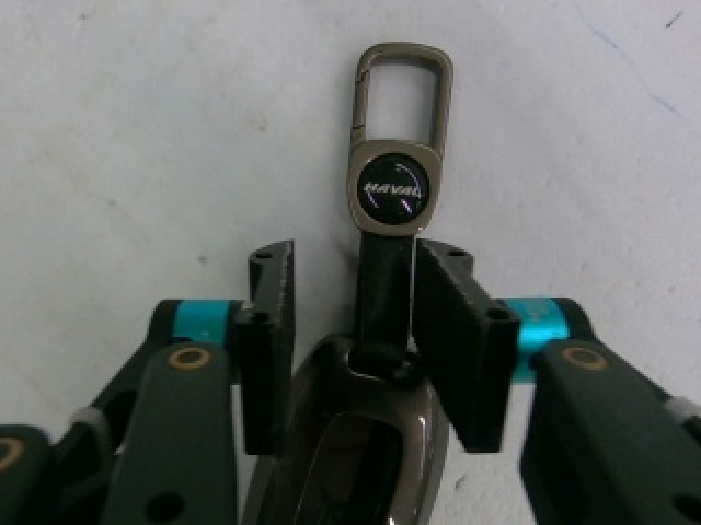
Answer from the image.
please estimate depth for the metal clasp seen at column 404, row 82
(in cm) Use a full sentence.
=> The camera sees the metal clasp seen at column 404, row 82 at a depth of 10.8cm.
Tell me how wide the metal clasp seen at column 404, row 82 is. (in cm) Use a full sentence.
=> The width of the metal clasp seen at column 404, row 82 is 2.1cm.
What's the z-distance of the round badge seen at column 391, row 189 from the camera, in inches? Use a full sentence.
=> The round badge seen at column 391, row 189 sits 3.6in from the camera.
